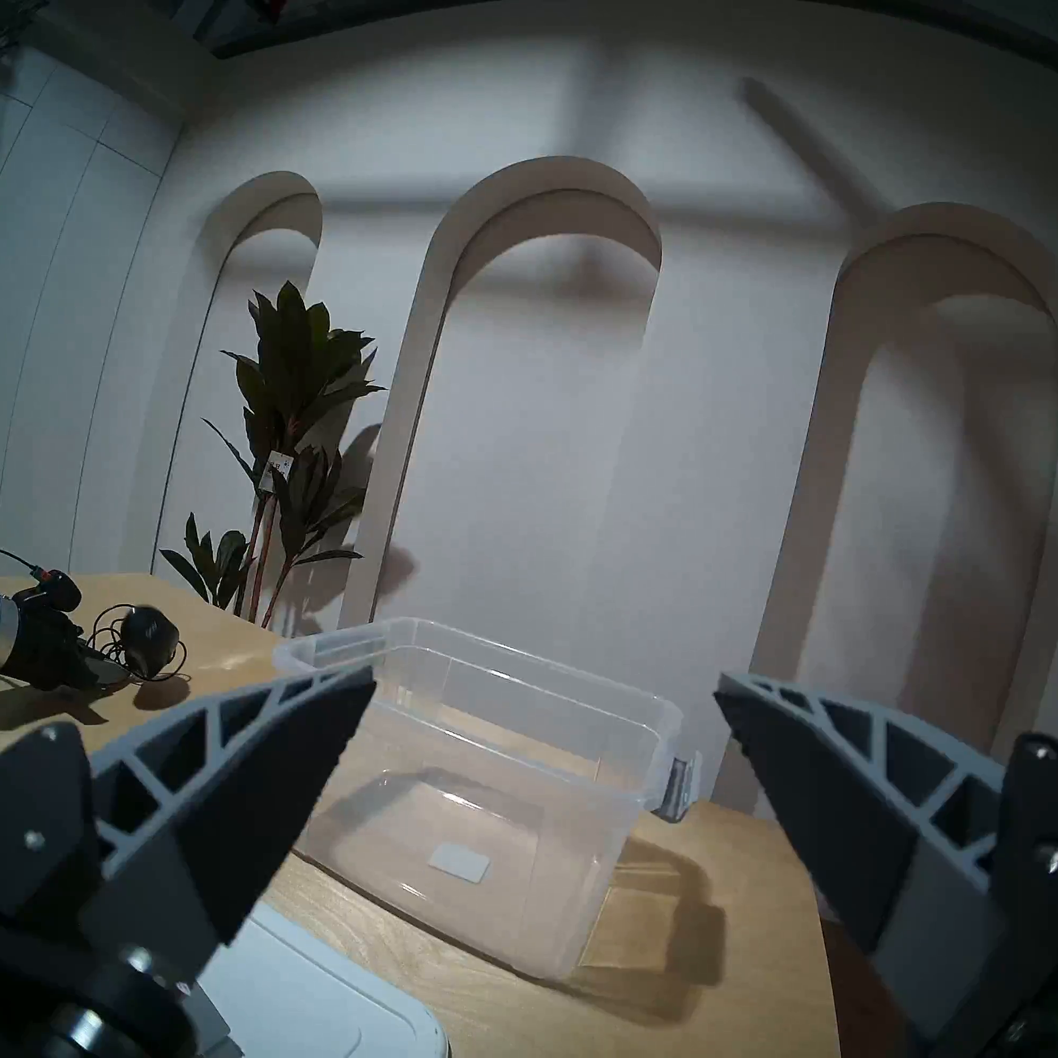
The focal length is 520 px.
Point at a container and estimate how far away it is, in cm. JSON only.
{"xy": [493, 780], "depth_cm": 29.2}
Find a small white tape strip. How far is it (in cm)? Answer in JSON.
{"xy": [450, 857], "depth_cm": 31.4}
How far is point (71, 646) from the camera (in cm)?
43.9
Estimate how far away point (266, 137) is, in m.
2.018
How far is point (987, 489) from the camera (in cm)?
136.0
